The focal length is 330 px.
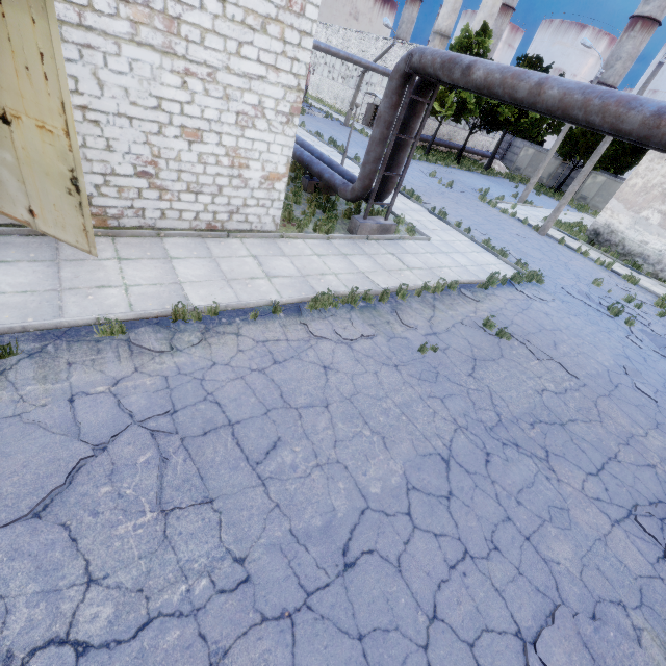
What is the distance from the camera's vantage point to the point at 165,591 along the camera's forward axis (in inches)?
130

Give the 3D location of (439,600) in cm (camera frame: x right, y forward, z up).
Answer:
(125, 391, -315)

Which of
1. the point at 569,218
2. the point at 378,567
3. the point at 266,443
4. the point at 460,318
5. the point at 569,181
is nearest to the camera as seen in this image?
the point at 378,567

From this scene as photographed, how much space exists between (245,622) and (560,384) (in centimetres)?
827

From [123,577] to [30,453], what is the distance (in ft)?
6.07

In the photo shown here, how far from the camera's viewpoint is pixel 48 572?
317 centimetres

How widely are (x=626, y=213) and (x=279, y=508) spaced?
1044 inches

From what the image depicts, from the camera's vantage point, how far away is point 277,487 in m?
4.38

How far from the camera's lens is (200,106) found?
7324 mm

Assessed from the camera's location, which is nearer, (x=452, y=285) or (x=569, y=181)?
(x=452, y=285)

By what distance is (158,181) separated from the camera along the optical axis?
7.86 m

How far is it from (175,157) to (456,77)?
22.7 ft

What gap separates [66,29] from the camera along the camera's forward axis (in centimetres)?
568

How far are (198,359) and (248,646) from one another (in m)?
3.84

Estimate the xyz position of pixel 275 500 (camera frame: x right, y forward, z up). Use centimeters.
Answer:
(-74, 426, -214)

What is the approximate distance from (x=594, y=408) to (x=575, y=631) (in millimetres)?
5294

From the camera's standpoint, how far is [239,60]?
7.15 metres

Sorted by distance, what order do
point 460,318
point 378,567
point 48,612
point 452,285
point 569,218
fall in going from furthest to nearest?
point 569,218 → point 452,285 → point 460,318 → point 378,567 → point 48,612

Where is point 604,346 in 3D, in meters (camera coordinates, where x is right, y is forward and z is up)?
(8.66, 10.64, -0.42)

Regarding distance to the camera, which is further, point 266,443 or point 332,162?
point 332,162

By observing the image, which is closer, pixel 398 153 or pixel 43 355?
pixel 43 355

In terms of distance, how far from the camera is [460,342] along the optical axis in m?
8.38

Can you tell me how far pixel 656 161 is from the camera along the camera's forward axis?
19047 mm
